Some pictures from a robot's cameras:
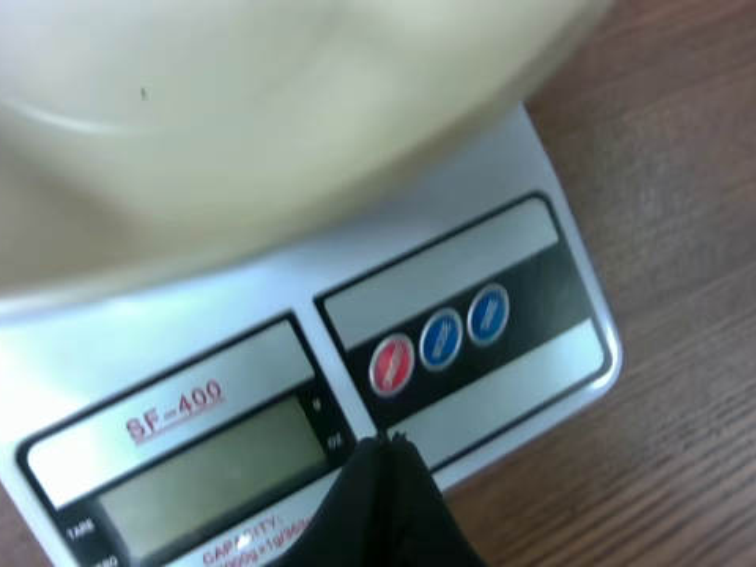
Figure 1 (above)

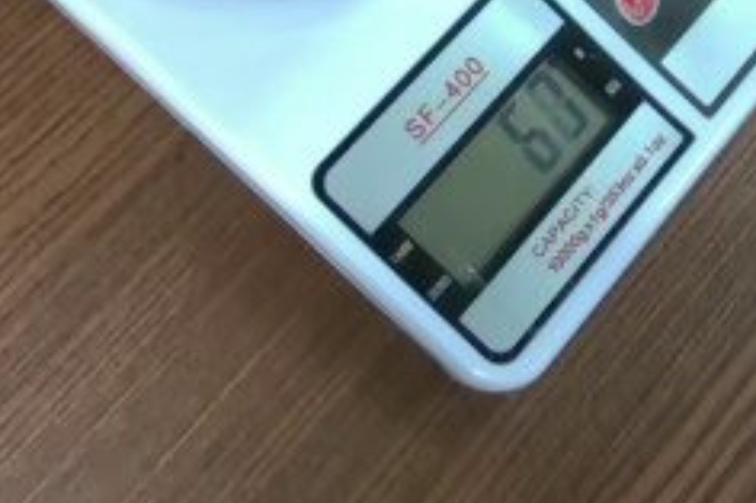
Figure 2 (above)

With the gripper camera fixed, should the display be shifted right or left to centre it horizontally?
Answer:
left
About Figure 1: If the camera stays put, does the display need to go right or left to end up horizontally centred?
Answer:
right
